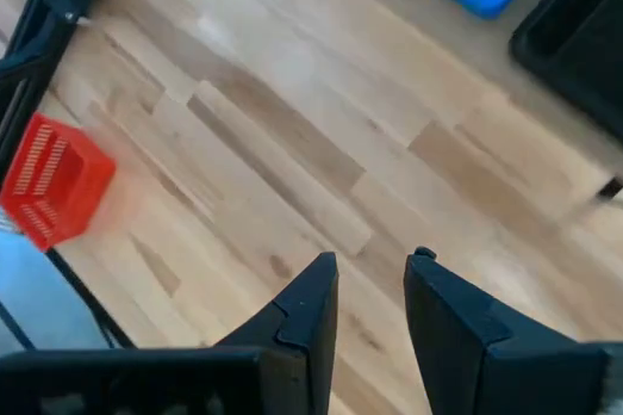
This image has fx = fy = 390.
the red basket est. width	12 cm.
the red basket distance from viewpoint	54 cm.
